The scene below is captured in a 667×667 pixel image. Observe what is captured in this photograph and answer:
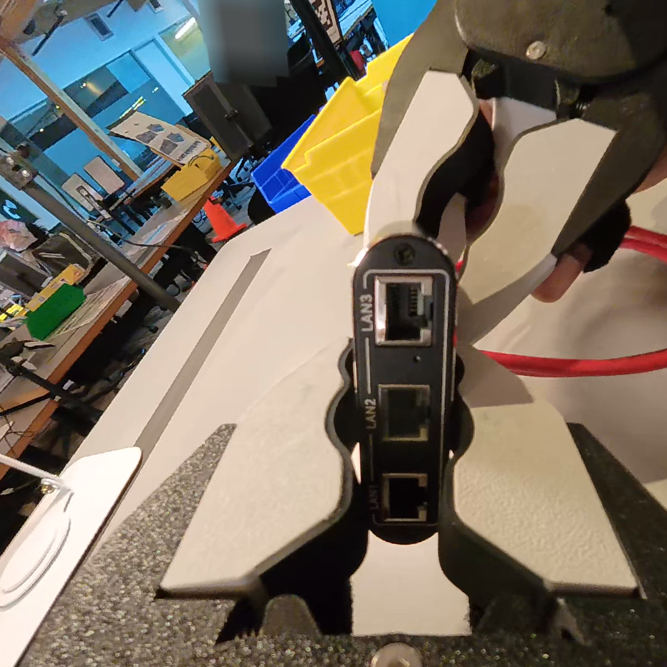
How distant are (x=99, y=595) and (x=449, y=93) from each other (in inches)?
6.38

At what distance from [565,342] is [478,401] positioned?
6.53 inches

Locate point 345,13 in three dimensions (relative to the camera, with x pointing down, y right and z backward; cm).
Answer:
(-322.0, 22.5, -482.5)

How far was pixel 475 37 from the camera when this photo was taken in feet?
0.479

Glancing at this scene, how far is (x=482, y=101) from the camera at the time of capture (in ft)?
0.547

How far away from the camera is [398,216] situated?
0.487 ft

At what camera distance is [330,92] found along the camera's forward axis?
3.396 m

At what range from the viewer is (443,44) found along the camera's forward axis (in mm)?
154

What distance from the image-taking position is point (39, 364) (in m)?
1.848

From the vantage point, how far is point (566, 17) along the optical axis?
0.437 feet

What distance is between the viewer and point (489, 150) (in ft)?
0.495

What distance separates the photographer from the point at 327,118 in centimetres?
53.8

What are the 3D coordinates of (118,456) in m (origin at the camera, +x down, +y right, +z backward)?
(0.136, -0.218, -0.485)

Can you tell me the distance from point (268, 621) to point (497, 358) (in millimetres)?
135

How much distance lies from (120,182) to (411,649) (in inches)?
228.31

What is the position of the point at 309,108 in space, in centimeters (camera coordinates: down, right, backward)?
(-111.5, -7.4, -236.3)
